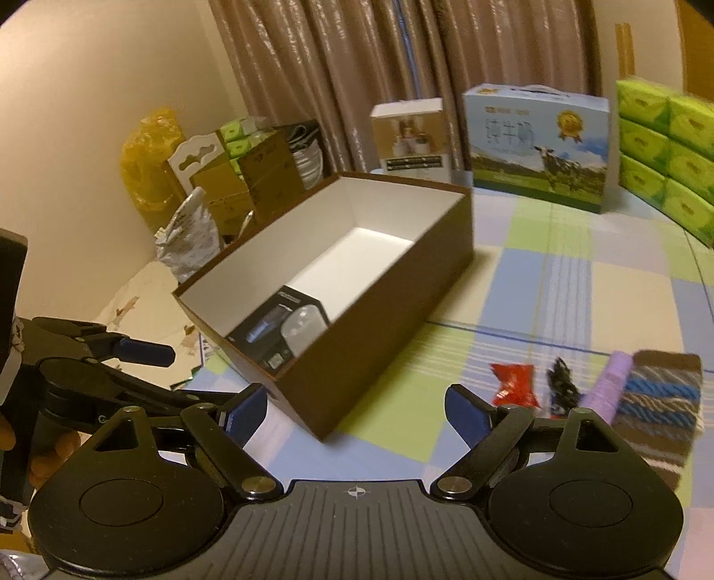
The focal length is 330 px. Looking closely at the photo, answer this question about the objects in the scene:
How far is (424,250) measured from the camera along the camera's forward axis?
0.352 meters

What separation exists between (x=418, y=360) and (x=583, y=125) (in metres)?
0.470

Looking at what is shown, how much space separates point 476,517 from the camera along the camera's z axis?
0.047 m

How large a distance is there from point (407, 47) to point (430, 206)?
1166 millimetres

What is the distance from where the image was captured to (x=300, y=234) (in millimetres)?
525

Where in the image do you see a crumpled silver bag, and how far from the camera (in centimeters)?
(190, 241), 109.2 centimeters

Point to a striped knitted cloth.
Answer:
[660,401]

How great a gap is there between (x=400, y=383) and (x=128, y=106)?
5.782 ft

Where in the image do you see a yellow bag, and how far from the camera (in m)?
(149, 156), 1.152 m

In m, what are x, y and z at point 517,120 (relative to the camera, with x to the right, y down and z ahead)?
(0.284, -0.330, 0.468)

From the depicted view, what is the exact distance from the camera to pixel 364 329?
31.7 cm

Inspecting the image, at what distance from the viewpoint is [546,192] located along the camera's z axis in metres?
0.526

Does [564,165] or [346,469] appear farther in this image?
[564,165]

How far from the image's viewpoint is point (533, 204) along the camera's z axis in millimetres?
540

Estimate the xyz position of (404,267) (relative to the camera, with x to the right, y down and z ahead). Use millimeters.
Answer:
(48, -42, 333)

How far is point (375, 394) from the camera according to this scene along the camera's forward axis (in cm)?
35.7

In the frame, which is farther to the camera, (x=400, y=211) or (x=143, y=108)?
(x=143, y=108)

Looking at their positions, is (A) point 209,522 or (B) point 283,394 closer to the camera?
(A) point 209,522

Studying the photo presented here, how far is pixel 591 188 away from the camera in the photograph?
1.494 ft

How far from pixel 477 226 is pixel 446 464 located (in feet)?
1.305
